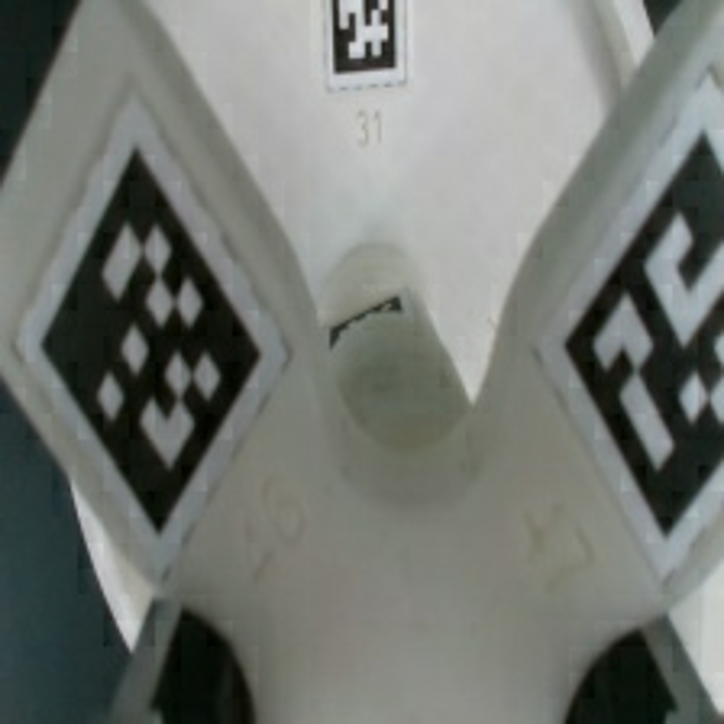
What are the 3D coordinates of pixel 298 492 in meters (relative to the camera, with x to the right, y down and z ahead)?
(-0.009, 0.010, 0.066)

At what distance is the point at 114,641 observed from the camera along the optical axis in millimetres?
191

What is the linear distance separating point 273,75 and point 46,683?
0.501ft

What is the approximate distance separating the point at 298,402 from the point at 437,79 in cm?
11.9

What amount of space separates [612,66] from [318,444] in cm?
14.2

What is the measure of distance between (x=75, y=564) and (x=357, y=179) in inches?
5.04

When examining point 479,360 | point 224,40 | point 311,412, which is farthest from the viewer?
point 479,360

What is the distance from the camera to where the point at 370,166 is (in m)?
0.168

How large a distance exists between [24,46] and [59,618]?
0.113 m

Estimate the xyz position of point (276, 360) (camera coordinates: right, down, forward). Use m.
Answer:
(-0.011, 0.000, 0.062)

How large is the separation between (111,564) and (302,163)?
98 mm

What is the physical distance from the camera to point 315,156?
16.6 cm

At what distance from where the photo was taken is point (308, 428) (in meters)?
0.064

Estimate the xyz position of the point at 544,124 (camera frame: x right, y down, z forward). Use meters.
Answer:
(0.059, -0.043, 0.169)

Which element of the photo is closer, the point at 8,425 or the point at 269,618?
the point at 269,618

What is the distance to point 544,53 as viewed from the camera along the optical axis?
6.52 inches

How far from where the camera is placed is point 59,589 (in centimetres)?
18.7

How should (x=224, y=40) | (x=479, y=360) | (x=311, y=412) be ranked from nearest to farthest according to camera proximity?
(x=311, y=412) < (x=224, y=40) < (x=479, y=360)

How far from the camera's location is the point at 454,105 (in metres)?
0.166

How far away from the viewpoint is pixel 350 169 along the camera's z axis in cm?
16.7

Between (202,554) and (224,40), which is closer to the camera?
(202,554)

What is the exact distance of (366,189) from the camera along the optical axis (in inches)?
6.64
